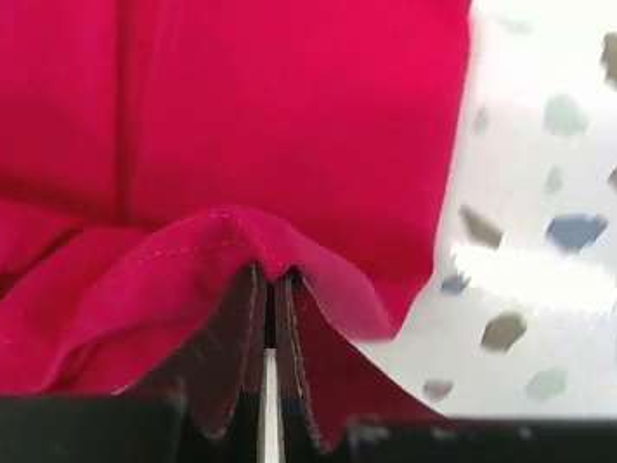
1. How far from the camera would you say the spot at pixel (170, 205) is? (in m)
around 0.222 m
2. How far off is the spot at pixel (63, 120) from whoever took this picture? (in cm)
around 22.1 cm
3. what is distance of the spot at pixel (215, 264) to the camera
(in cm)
around 15.0 cm
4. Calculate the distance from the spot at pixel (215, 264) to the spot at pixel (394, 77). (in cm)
around 9.7 cm
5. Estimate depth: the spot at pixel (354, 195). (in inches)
around 8.7 in
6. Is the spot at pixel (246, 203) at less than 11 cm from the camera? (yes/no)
no
